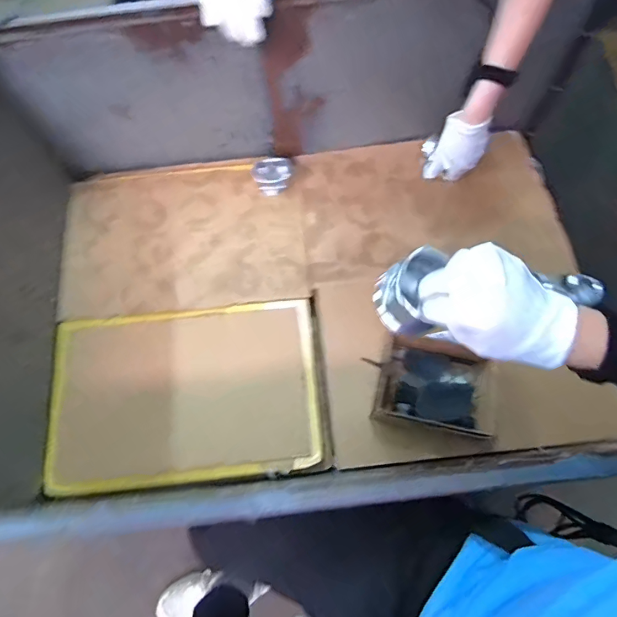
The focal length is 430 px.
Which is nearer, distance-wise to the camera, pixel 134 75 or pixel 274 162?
pixel 134 75

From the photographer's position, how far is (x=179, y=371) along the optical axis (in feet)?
2.668

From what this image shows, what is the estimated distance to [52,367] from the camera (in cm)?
82.3

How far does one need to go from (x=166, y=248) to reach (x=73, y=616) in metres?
0.842

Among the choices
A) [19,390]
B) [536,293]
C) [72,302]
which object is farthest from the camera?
[72,302]

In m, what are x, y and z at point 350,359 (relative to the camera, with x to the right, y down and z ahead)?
(0.081, 0.098, 0.835)

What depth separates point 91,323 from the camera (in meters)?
0.835

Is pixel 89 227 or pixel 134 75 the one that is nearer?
pixel 134 75

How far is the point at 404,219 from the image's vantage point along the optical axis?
90.0cm

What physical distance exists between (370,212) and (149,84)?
19.28 inches

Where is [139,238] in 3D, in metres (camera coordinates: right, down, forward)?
(-0.353, -0.147, 0.905)

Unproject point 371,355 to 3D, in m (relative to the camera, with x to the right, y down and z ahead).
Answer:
(0.121, 0.090, 0.840)

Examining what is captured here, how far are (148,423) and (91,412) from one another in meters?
0.097

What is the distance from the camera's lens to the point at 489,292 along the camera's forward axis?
365 mm

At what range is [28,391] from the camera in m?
0.763

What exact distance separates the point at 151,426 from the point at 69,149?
1.884 feet

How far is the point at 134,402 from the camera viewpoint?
77.1 centimetres

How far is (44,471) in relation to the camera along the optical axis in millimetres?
760

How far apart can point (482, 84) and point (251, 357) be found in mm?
606

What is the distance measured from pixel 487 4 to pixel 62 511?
1066mm

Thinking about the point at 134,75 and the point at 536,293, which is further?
the point at 134,75

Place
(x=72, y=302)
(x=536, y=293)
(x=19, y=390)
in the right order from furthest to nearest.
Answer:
(x=72, y=302) → (x=19, y=390) → (x=536, y=293)

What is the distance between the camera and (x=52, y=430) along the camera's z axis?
786 millimetres
